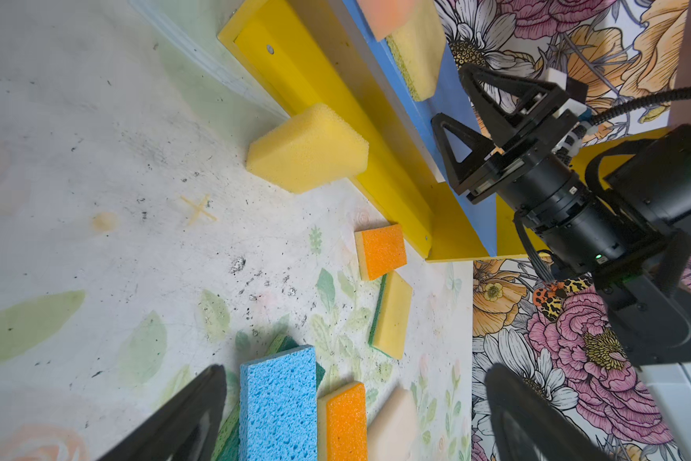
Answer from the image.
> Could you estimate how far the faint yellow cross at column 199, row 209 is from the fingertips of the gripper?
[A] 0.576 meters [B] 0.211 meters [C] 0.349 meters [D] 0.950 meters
[B] 0.211 meters
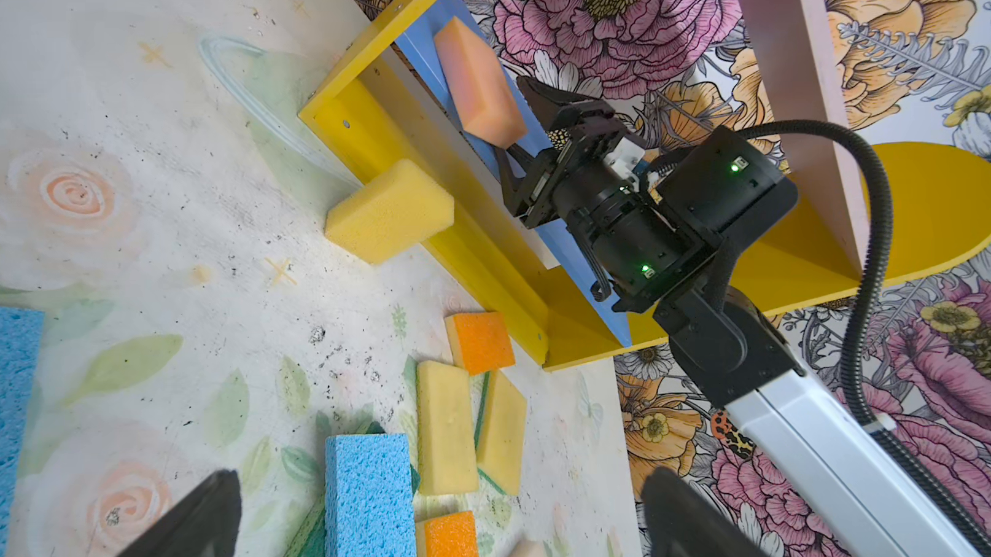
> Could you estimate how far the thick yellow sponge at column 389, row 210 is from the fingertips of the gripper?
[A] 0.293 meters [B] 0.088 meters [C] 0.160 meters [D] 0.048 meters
[A] 0.293 meters
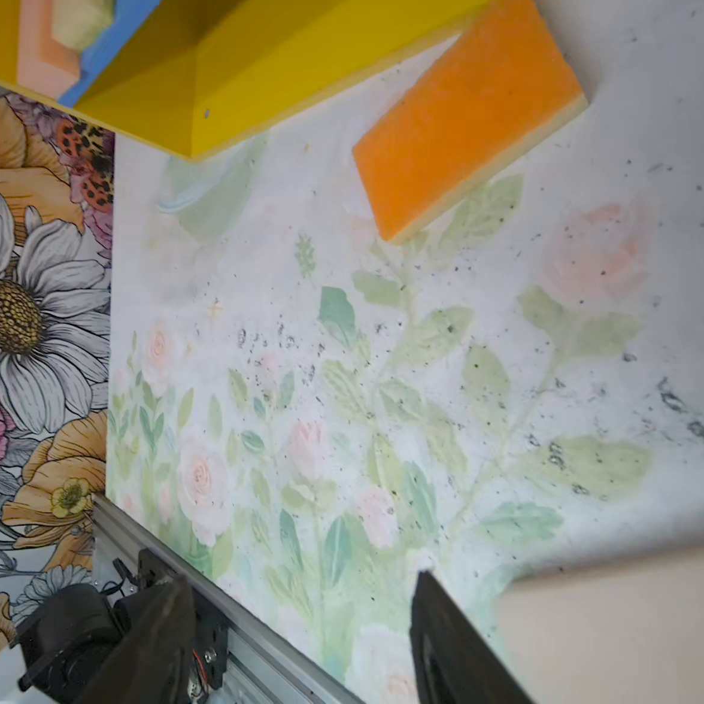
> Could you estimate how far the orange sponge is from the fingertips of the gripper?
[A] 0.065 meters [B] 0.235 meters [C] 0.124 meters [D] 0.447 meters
[B] 0.235 meters
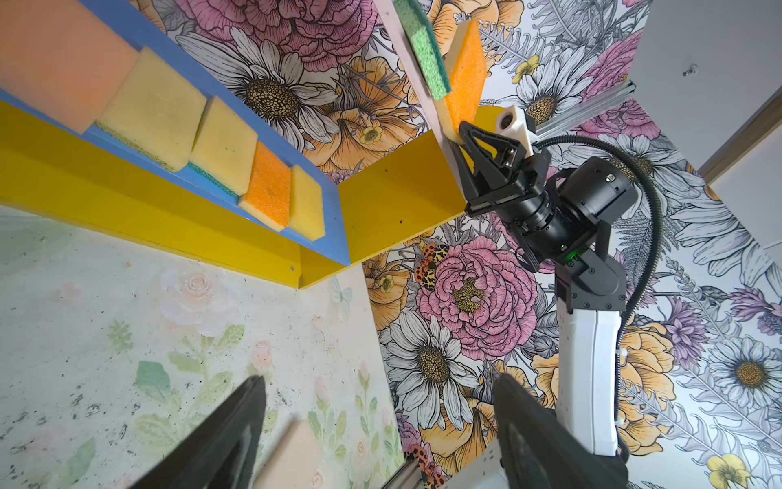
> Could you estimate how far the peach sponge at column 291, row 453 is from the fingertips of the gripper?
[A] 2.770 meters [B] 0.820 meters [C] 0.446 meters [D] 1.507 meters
[C] 0.446 meters
